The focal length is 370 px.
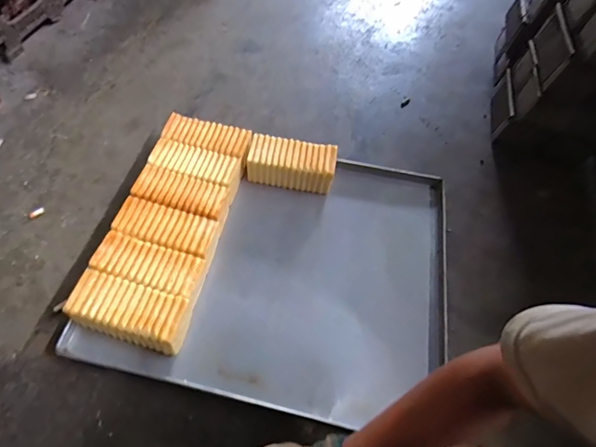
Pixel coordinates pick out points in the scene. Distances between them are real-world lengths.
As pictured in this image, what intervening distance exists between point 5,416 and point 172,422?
0.264 metres

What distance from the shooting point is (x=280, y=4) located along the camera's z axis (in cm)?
130.8

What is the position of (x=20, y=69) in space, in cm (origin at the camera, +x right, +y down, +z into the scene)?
(-78.2, -43.6, 95.9)

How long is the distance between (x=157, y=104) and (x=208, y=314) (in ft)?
1.927

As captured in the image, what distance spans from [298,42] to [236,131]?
59.3cm

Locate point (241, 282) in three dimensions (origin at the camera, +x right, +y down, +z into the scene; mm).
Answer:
(-115, 119, 735)

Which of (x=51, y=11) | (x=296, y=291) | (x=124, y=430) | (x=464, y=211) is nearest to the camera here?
(x=124, y=430)

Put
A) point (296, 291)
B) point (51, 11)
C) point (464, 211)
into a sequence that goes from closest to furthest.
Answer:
point (296, 291)
point (464, 211)
point (51, 11)

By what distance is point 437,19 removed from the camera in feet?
4.374

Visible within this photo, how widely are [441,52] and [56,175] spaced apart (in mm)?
1163

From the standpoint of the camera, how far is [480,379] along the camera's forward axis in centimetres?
38.2

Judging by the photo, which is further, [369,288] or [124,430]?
[369,288]

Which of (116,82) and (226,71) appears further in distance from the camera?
(226,71)

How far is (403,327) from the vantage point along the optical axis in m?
0.705

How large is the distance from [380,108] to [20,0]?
3.528 feet

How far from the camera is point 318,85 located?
110.0 centimetres

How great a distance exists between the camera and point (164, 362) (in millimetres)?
609

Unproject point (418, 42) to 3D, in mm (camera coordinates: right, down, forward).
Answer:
(380, -580, 1221)

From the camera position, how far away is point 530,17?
1.064m

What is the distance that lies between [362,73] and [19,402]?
1.141m

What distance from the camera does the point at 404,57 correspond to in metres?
1.176

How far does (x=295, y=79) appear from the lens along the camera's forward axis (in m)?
1.097
